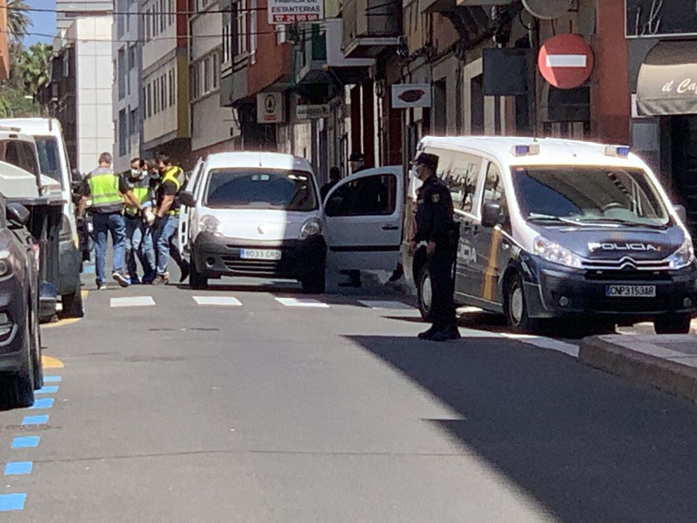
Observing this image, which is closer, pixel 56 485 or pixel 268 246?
pixel 56 485

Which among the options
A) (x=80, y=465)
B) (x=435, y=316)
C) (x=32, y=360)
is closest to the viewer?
(x=80, y=465)

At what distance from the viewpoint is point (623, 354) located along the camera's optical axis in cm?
1384

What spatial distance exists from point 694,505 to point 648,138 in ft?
55.5

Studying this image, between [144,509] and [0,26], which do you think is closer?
[144,509]

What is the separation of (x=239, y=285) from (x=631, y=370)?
48.8 ft

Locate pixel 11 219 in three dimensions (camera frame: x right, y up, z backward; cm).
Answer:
(-219, 27, -1220)

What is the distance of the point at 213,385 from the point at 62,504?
15.2 ft

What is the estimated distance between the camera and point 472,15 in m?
32.3

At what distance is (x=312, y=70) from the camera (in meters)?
47.9

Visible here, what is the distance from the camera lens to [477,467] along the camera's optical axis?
30.0 ft

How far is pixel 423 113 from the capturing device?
3875 centimetres

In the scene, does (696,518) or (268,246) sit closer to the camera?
(696,518)

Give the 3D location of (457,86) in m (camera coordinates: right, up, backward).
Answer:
(2.02, 3.23, -34.62)

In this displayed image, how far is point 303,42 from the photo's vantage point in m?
49.0

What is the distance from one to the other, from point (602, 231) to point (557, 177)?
3.98ft

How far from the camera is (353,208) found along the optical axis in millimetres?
26906

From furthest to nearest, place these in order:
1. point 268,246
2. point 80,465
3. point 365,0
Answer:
point 365,0
point 268,246
point 80,465

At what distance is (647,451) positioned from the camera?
9.79 metres

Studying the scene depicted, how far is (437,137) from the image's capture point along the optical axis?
21125mm

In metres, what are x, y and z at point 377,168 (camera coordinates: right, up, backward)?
(0.43, 1.36, -27.50)

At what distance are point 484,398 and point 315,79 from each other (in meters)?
39.7

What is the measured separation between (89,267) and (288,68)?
20.9 metres
